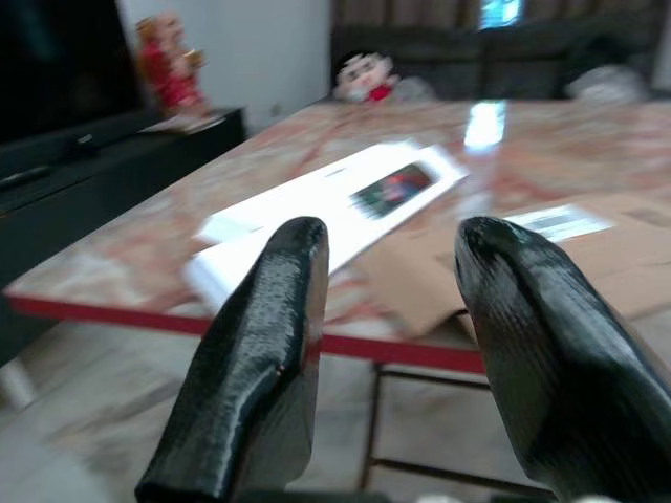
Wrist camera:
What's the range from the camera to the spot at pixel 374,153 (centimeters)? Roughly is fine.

About 48 centimeters.

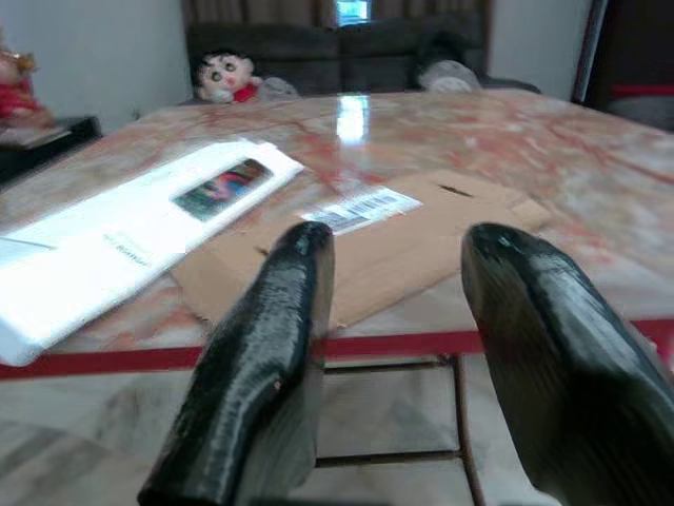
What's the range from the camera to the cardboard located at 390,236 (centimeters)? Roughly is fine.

About 33 centimeters.

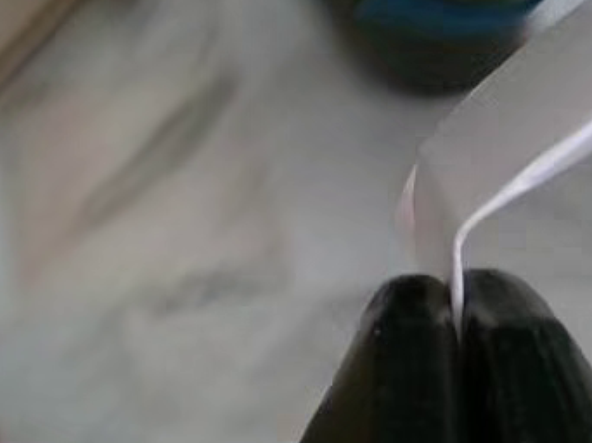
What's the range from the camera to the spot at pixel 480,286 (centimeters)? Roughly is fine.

About 8 centimeters.

